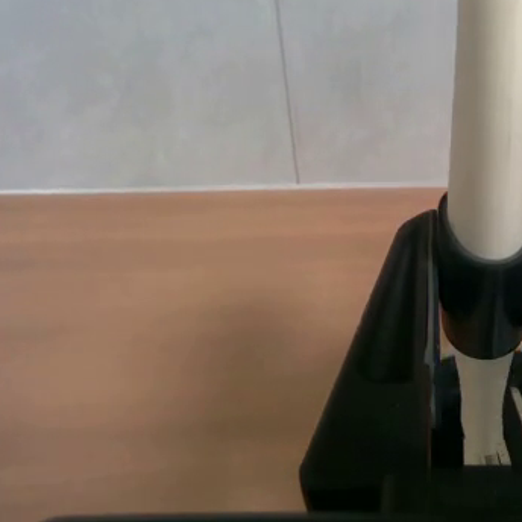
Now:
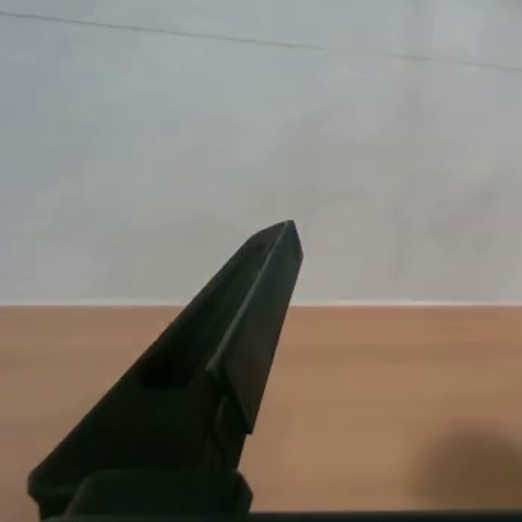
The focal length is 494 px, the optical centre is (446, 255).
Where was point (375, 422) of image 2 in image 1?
[219, 337]
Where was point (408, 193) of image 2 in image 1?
[284, 27]
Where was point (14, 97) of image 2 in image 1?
out of view
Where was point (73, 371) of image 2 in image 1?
out of view
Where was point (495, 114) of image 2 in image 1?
out of view
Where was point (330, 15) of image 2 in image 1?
out of view
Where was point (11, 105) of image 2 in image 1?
out of view
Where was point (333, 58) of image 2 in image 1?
out of view
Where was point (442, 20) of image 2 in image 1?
out of view
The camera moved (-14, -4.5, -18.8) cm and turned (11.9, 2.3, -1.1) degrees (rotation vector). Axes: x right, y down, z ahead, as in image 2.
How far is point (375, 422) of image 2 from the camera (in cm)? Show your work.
Match in image 1: (219, 337)
Lens distortion: small
Without the rotation = (219, 337) rotated by (-11.9, -2.3, 1.1) degrees = (177, 446)
Shift in x = 177 - 375 = -198 px
Pixels from centre = 177 - 446 = -269 px
Depth = (focal length * move right - pixels from centre * move ahead) / shift = (494 * (-14) - (-269) * (-18.8)) / (-198) = (-6916 - 5057.2) / (-198) = -11973.2 / (-198) = 60.5 cm
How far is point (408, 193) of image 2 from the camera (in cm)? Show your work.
Match in image 1: (284, 27)
Lens distortion: small
Without the rotation = (284, 27) rotated by (-11.9, -2.3, 1.1) degrees = (277, 137)
Shift in x = 277 - 408 = -131 px
Pixels from centre = 277 - 446 = -169 px
Depth = (focal length * move right - pixels from centre * move ahead) / shift = (494 * (-14) - (-169) * (-18.8)) / (-131) = (-6916 - 3177.2) / (-131) = -10093.2 / (-131) = 77.0 cm
